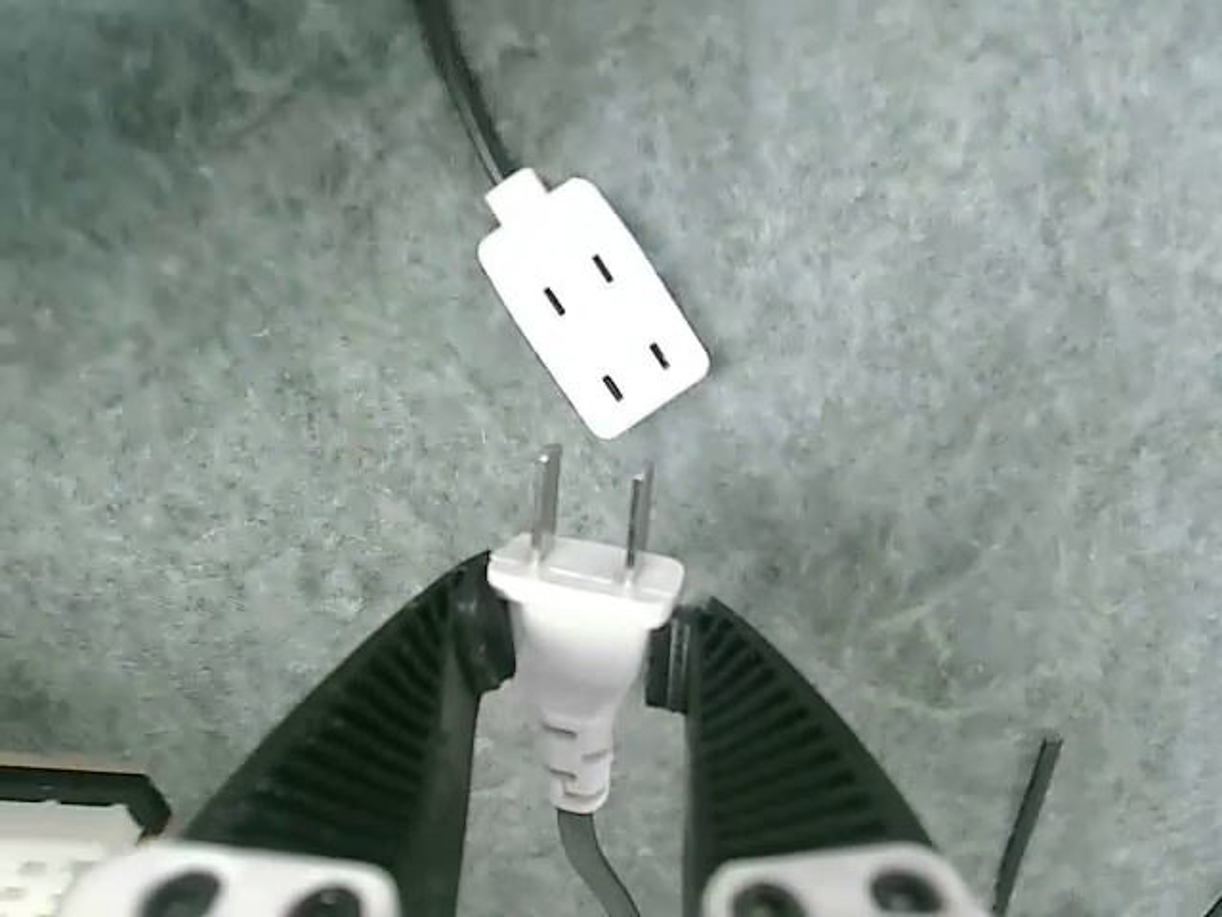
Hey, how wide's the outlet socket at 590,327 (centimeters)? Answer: 3.0 centimeters.
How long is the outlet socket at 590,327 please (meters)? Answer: 0.055 meters.
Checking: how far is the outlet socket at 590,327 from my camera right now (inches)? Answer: 7.0 inches.
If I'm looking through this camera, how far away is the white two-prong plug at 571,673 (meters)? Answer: 0.124 meters.
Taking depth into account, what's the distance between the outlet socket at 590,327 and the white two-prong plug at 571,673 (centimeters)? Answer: 7.9 centimeters.
